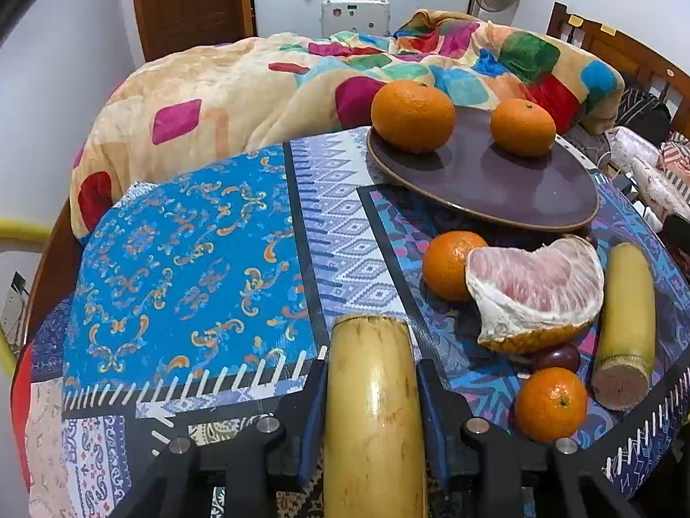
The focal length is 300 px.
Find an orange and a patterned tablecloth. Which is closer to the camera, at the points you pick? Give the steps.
Orange: pixel (447, 266), depth ≈ 13.7 cm
Patterned tablecloth: pixel (188, 270), depth ≈ 16.4 cm
Compare the depths: 13.7 < 16.4
Closer: orange
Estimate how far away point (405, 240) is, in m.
0.175
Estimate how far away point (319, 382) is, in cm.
10.1
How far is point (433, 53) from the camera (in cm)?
70.7
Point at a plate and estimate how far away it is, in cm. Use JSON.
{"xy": [520, 192], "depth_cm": 20.3}
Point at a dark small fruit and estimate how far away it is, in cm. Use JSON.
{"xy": [557, 359], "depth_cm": 12.0}
